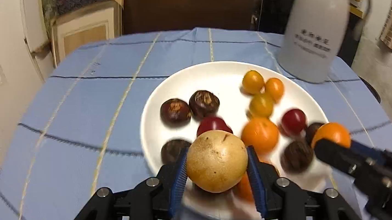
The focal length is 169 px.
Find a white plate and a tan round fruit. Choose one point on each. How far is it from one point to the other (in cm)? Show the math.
White plate: pixel (175, 81), depth ≈ 25.3 cm
Tan round fruit: pixel (216, 161), depth ≈ 9.4 cm
Difference across the image ≈ 9.6 cm
Depth difference = 25.3 - 9.4 = 15.9 cm
Distance = √(difference across the image² + depth difference²) = √(9.6² + 15.9²) = 18.6 cm
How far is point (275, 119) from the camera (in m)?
0.250
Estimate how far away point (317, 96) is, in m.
0.314
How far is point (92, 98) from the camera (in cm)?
25.4
